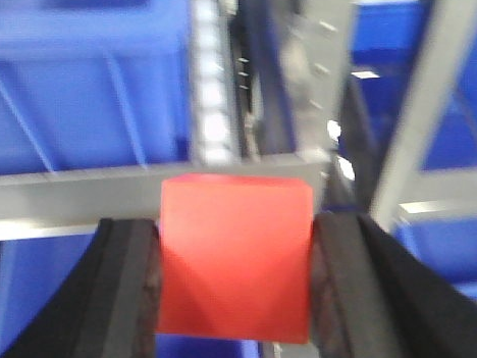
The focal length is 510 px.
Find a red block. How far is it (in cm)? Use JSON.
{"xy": [234, 233], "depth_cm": 10.6}
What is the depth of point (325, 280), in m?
0.093
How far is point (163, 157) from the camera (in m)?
0.403
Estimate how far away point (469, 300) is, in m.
0.077
